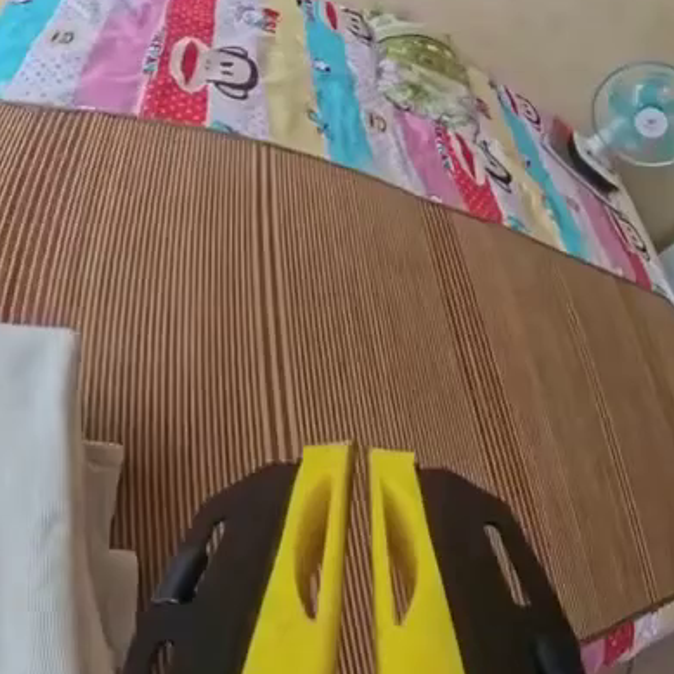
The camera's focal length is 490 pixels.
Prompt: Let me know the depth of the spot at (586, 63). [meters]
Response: ~1.601 meters.

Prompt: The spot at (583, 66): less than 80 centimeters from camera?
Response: No.

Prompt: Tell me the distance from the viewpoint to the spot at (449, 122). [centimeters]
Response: ~124.5 centimeters.

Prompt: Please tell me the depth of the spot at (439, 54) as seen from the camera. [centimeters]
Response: ~134.4 centimeters.

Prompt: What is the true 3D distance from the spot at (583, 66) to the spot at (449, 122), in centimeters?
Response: ~87.0 centimeters.

